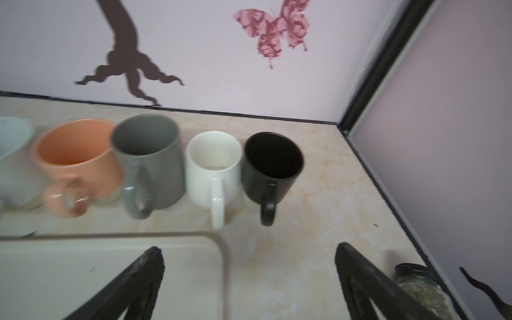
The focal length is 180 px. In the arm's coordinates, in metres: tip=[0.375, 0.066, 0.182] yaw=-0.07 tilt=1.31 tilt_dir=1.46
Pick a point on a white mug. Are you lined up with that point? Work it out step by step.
White mug: pixel (219, 174)
Where the gripper would land if lowered straight down: (228, 314)
Offset right in the picture ≈ -0.026 m
Offset up in the picture ≈ 0.122 m
Picture right, in the arm's axes = (cos(yaw), sin(yaw)) = (cos(-0.07), sin(-0.07)) = (0.998, -0.070)
Picture up, in the arm's axes = (-sin(yaw), cos(yaw)) = (0.070, 0.998)
Move = offset right × picture right + offset up × picture up = -0.026 × (0.998, -0.070) + 0.122 × (0.070, 0.998) = (-0.017, 0.124) m
Target = tip + move = (0.375, 0.066) + (-0.017, 0.124) = (0.358, 0.190) m
Length of the move = √((-0.017)² + 0.124²) = 0.125 m
Lined up (within 0.02 m)? 0.125 ≥ 0.02, so no
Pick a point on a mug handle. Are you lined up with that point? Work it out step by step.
Mug handle: pixel (130, 183)
Where the gripper would land if lowered straight down: (228, 314)
Offset right in the picture ≈ -0.119 m
Offset up in the picture ≈ 0.089 m
Picture right, in the arm's axes = (cos(yaw), sin(yaw)) = (cos(-0.07), sin(-0.07)) = (0.998, -0.070)
Picture up, in the arm's axes = (-sin(yaw), cos(yaw)) = (0.070, 0.998)
Move = offset right × picture right + offset up × picture up = -0.119 × (0.998, -0.070) + 0.089 × (0.070, 0.998) = (-0.113, 0.097) m
Target = tip + move = (0.375, 0.066) + (-0.113, 0.097) = (0.262, 0.163) m
Length of the move = √((-0.113)² + 0.097²) = 0.149 m
Lined up (within 0.02 m)? 0.149 ≥ 0.02, so no
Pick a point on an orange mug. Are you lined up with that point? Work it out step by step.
Orange mug: pixel (73, 155)
Where the gripper would land if lowered straight down: (228, 314)
Offset right in the picture ≈ -0.242 m
Offset up in the picture ≈ 0.159 m
Picture right, in the arm's axes = (cos(yaw), sin(yaw)) = (cos(-0.07), sin(-0.07)) = (0.998, -0.070)
Picture up, in the arm's axes = (-sin(yaw), cos(yaw)) = (0.070, 0.998)
Move = offset right × picture right + offset up × picture up = -0.242 × (0.998, -0.070) + 0.159 × (0.070, 0.998) = (-0.230, 0.176) m
Target = tip + move = (0.375, 0.066) + (-0.230, 0.176) = (0.145, 0.242) m
Length of the move = √((-0.230)² + 0.176²) = 0.290 m
Lined up (within 0.02 m)? 0.290 ≥ 0.02, so no
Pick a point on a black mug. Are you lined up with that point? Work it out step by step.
Black mug: pixel (269, 148)
Where the gripper would land if lowered straight down: (228, 314)
Offset right in the picture ≈ 0.047 m
Offset up in the picture ≈ 0.182 m
Picture right, in the arm's axes = (cos(yaw), sin(yaw)) = (cos(-0.07), sin(-0.07)) = (0.998, -0.070)
Picture up, in the arm's axes = (-sin(yaw), cos(yaw)) = (0.070, 0.998)
Move = offset right × picture right + offset up × picture up = 0.047 × (0.998, -0.070) + 0.182 × (0.070, 0.998) = (0.060, 0.178) m
Target = tip + move = (0.375, 0.066) + (0.060, 0.178) = (0.435, 0.244) m
Length of the move = √(0.060² + 0.178²) = 0.188 m
Lined up (within 0.02 m)? 0.188 ≥ 0.02, so no
